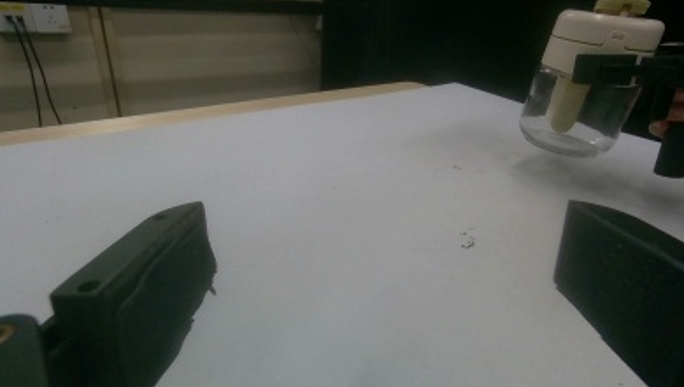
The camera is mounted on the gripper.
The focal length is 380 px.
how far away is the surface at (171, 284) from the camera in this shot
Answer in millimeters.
About 75 mm
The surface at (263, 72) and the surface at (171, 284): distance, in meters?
About 1.741 m
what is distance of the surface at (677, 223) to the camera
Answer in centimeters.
About 32.6 cm
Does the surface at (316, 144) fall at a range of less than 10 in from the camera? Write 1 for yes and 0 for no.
0
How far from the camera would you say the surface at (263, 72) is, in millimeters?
About 1694 mm
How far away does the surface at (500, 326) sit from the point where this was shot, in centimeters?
About 20.6 cm
